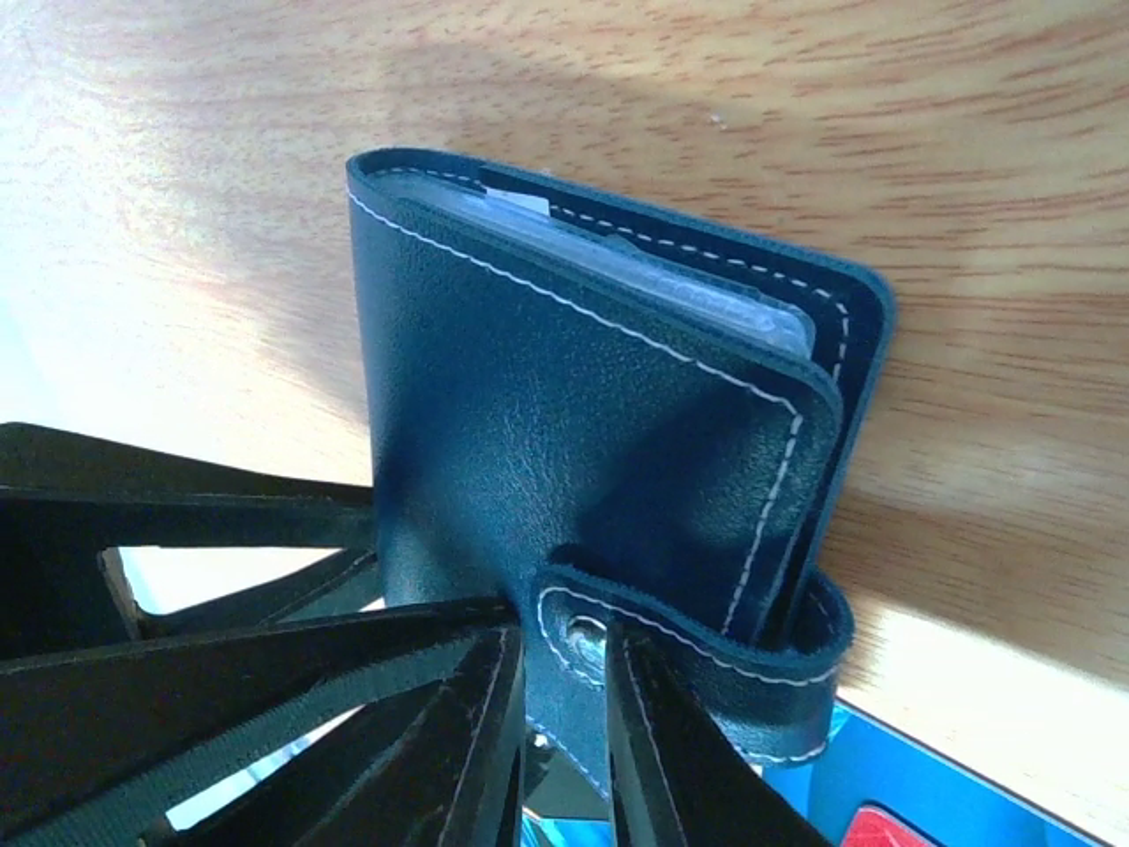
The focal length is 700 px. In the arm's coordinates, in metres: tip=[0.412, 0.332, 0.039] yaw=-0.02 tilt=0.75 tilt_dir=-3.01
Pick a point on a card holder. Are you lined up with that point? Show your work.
Card holder: at (602, 449)
Spot straight below the gripper: (578, 651)
Gap right in the image ≈ 0.000 m
Gap up in the image ≈ 0.033 m
Image right, in the arm's axes = (cos(yaw), sin(yaw)) = (cos(-0.02), sin(-0.02)) = (1.000, -0.020)
Image up, in the arm's axes = (-sin(yaw), cos(yaw)) = (0.020, 1.000)
Move = gap right × image right + gap up × image up = 0.000 × (1.000, -0.020) + 0.033 × (0.020, 1.000) = (0.001, 0.033) m
New position = tip + move = (0.412, 0.332) + (0.001, 0.033) = (0.413, 0.365) m
Distance to move = √(0.001² + 0.033²) = 0.033 m
Lined up (within 0.02 m)? 0.033 ≥ 0.02, so no
